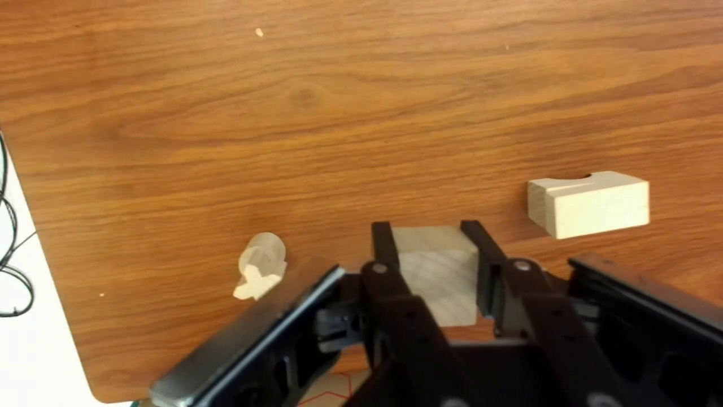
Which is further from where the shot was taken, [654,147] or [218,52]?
[654,147]

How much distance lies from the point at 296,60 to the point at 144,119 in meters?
0.112

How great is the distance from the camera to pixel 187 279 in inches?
12.48

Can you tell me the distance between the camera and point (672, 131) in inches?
11.95

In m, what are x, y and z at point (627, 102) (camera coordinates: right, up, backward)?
(0.190, 0.074, -0.297)

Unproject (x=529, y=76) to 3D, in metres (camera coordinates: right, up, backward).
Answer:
(0.117, 0.090, -0.290)

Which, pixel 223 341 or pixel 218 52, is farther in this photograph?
pixel 218 52

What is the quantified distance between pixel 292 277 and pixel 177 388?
45 millimetres

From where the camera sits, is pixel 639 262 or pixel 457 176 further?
pixel 639 262

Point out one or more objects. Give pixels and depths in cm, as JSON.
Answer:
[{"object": "small cube-like pale-wood block", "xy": [443, 289], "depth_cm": 14.8}]

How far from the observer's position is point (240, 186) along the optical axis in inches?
11.81

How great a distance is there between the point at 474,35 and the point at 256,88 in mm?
153

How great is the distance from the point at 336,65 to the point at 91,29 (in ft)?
0.526

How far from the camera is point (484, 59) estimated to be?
28.6 cm

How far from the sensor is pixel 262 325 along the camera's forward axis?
9.9 centimetres

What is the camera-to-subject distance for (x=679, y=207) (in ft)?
1.046

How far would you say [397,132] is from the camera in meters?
0.296

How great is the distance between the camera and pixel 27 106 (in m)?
0.279
